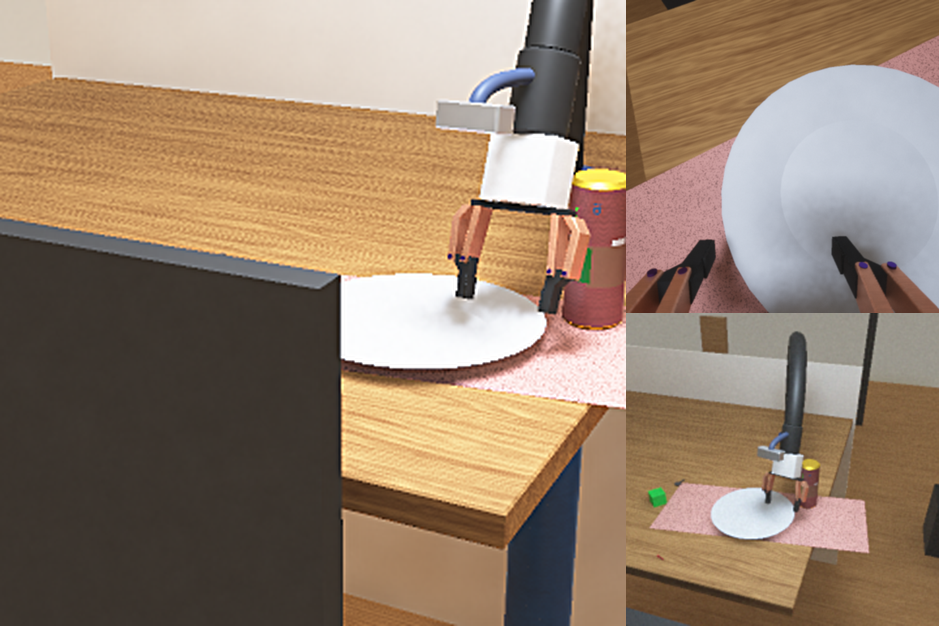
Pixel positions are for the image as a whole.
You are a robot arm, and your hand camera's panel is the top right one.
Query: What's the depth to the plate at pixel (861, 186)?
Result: Depth: 0.175 metres.
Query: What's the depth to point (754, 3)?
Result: Depth: 0.230 metres.
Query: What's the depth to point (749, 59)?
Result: Depth: 0.215 metres.
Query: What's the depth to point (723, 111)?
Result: Depth: 0.204 metres.
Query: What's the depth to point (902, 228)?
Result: Depth: 0.166 metres.
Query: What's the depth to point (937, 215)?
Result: Depth: 0.166 metres.
